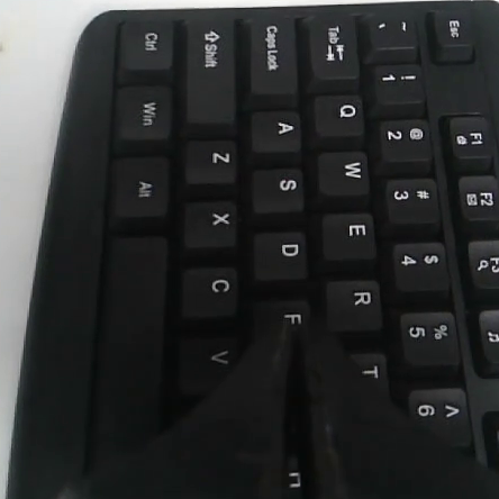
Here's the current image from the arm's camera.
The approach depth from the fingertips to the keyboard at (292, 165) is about 5.9 centimetres.
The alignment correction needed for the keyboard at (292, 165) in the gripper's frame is 0.1 centimetres to the right and 3.4 centimetres up.
